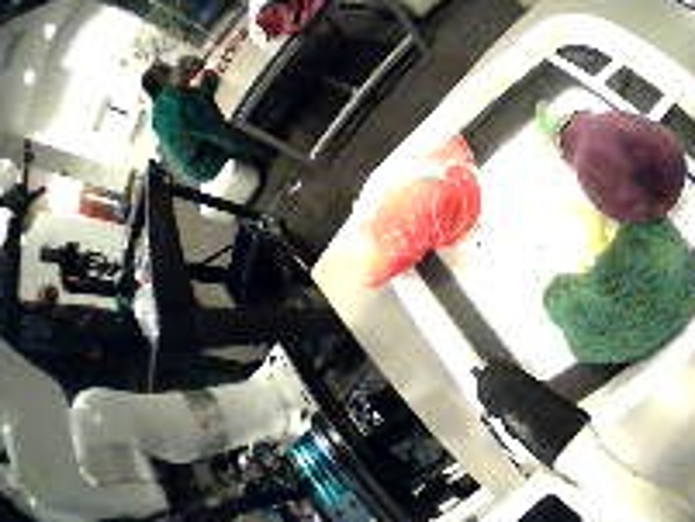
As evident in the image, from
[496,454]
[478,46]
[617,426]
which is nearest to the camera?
[617,426]

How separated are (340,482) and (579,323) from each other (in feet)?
1.315

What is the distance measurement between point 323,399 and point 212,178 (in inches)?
73.34

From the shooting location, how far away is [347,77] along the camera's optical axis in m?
1.606

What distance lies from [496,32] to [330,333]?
66.90 inches

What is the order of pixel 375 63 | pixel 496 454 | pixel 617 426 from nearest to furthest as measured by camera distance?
pixel 617 426
pixel 496 454
pixel 375 63

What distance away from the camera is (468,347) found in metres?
0.212

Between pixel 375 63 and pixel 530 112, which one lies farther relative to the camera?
pixel 375 63

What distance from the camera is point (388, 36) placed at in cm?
145.8

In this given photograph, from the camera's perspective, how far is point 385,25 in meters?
1.510

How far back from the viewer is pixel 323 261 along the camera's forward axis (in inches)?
19.24

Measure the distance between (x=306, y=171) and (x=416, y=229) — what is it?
1.589 meters

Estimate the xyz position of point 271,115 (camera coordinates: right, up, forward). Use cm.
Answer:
(-71.6, 126.7, 214.3)

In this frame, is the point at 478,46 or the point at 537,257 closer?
the point at 537,257

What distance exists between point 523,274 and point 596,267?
0.105 meters

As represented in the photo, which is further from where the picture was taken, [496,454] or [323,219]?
[323,219]

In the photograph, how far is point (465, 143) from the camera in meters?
0.233

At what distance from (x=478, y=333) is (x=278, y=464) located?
0.459 metres

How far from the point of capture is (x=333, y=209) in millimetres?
1432

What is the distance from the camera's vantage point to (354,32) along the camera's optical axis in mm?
1717

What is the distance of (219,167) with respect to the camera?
176.9 cm

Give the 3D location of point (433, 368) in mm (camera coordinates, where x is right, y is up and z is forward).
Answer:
(114, -149, 328)

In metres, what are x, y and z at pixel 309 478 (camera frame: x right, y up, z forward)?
(-0.085, -0.372, 0.372)
